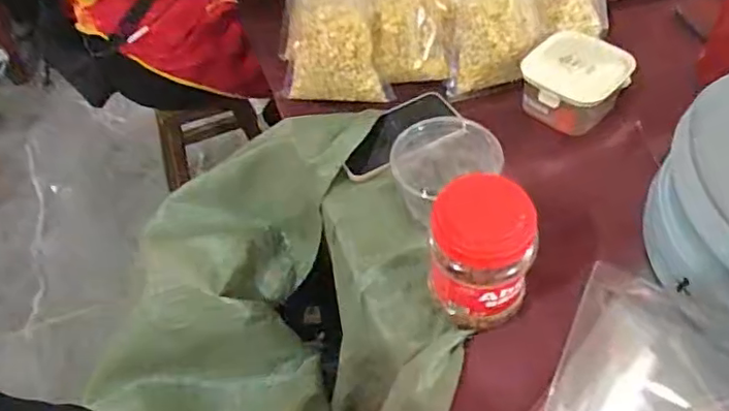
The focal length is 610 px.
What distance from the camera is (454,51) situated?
2.493ft

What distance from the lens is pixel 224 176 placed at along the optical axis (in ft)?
2.609

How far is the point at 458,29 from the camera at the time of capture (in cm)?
75.6

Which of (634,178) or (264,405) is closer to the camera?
(634,178)

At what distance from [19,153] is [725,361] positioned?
1.596 metres

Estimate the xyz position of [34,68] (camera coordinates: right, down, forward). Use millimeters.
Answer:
(-886, -367, 1637)

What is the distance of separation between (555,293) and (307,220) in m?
0.310

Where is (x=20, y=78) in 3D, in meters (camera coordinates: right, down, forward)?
(-0.933, -0.343, 1.653)

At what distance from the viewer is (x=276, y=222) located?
78.0 centimetres

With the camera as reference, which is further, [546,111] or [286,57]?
[286,57]

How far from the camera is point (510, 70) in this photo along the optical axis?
75.1 centimetres

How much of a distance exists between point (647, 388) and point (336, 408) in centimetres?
31.8

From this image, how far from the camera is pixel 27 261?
140.1 centimetres

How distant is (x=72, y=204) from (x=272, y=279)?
0.955m

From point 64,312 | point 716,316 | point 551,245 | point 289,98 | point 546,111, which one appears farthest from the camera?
point 64,312

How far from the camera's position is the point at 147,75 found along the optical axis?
98.5 centimetres

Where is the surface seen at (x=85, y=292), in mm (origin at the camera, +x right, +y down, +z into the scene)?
(-622, 194, 1358)

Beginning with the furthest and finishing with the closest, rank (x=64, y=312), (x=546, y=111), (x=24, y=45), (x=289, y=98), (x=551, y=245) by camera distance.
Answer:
(x=24, y=45)
(x=64, y=312)
(x=289, y=98)
(x=546, y=111)
(x=551, y=245)

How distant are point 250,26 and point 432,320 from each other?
0.575 metres

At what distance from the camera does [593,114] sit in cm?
70.9

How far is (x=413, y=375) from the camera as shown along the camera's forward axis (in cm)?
55.2

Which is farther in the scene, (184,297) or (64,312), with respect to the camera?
(64,312)

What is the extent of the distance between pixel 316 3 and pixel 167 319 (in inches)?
16.39
